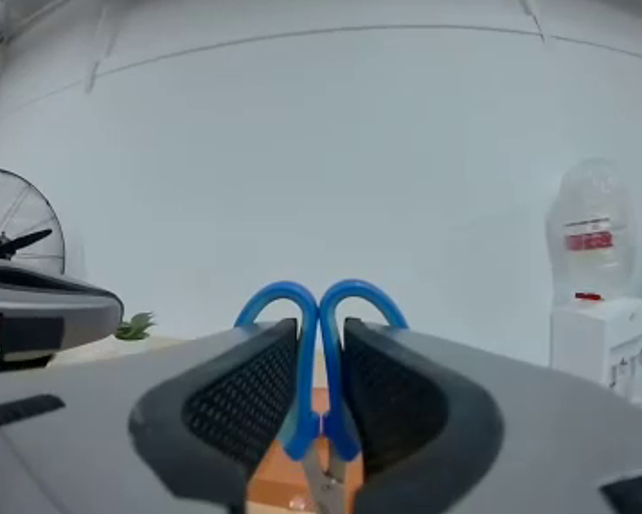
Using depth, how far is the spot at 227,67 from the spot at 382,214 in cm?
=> 97.0 cm.
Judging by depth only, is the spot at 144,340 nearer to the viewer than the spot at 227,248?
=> Yes.
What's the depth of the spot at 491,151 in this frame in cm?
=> 90.0 cm.
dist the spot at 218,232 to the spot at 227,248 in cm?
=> 7.4 cm.
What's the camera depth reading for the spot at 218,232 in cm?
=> 102.3 cm.
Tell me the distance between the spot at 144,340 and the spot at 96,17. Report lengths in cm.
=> 214.6 cm.
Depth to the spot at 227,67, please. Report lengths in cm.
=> 101.4 cm.
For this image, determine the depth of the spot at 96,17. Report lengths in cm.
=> 108.6 cm.
